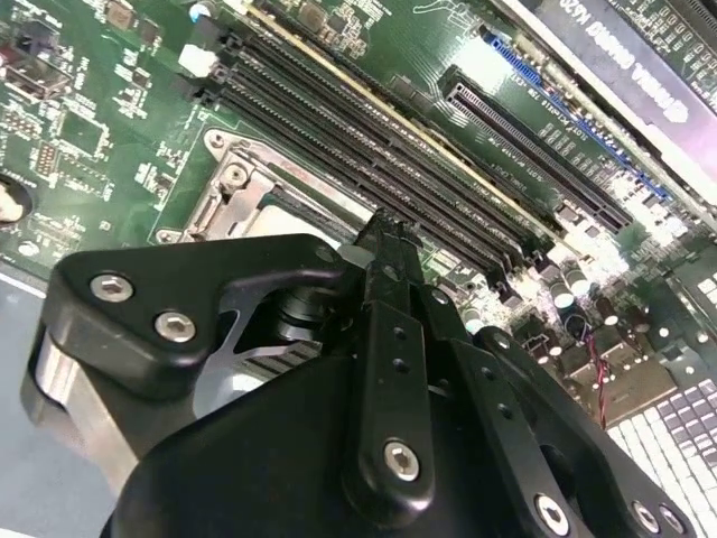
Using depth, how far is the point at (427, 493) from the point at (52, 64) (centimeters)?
18.3 centimeters
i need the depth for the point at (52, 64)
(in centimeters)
15.6 centimeters
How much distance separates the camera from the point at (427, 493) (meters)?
0.060 meters
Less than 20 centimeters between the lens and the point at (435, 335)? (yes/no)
Yes
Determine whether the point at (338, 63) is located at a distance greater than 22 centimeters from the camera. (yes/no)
No
